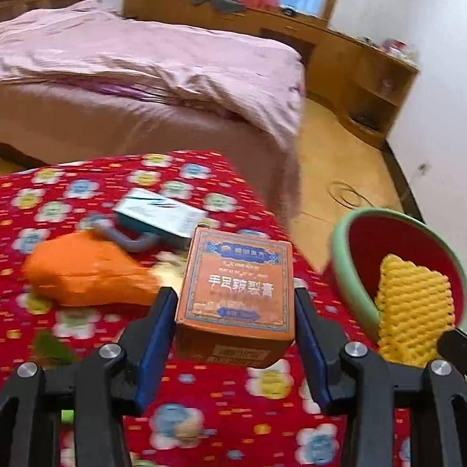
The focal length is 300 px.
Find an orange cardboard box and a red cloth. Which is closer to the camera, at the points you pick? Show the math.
Orange cardboard box: at (236, 298), depth ≈ 10.6 cm
Red cloth: at (274, 448), depth ≈ 17.4 cm
Depths: 10.6 < 17.4
Answer: orange cardboard box
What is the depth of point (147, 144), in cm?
88.1
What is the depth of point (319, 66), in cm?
265.0
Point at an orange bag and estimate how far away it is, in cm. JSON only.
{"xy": [79, 268], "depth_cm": 22.1}
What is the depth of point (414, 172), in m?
1.642
